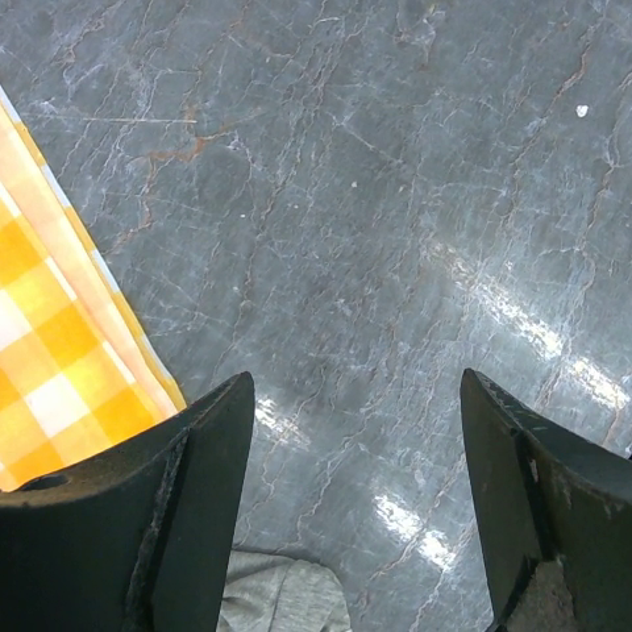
The grey-white cloth seen at [283, 594] is located 16.7 centimetres from the end effector's fingertips.
The separation between the fingertips and the orange checkered cloth seen at [0, 357] measures 22.2 centimetres.
